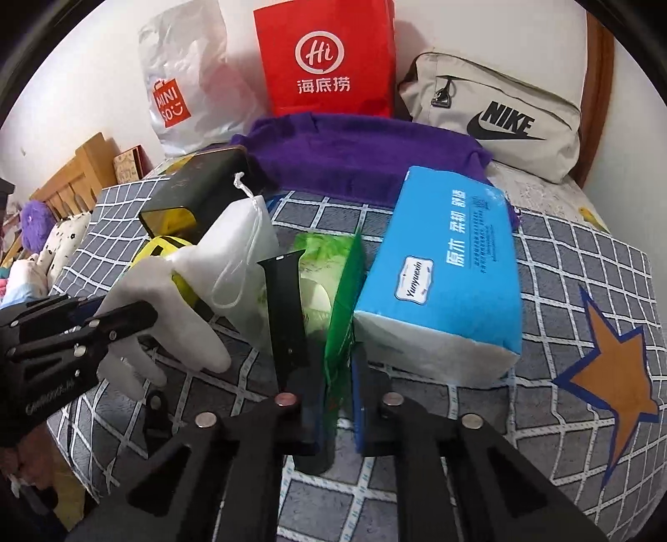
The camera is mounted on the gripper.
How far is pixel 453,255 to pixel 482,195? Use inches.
approximately 3.1 in
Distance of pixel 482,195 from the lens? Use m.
approximately 0.164 m
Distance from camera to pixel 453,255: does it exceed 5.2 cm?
yes
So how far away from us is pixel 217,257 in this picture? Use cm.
approximately 12.8 cm
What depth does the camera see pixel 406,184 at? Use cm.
approximately 18.1 cm
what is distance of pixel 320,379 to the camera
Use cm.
approximately 9.0 cm
